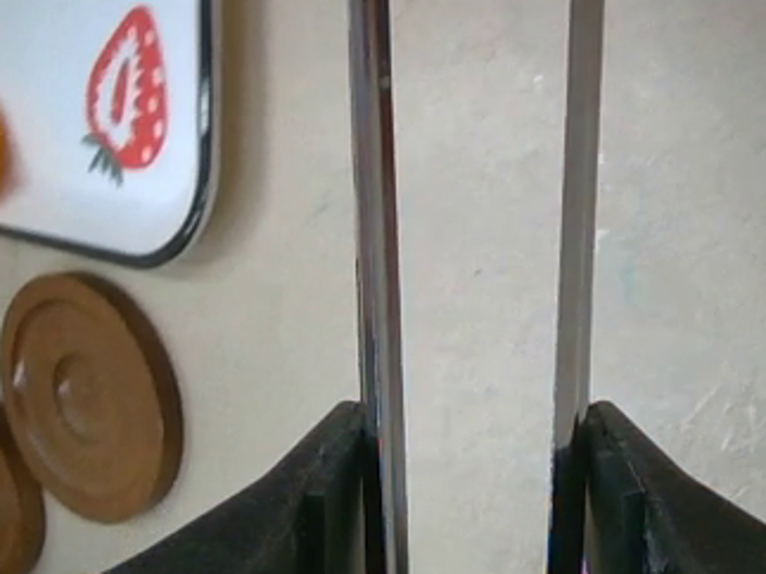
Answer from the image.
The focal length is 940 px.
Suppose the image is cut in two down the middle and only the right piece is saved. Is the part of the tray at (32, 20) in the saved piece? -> no
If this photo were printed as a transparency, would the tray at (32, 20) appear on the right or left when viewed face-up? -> left
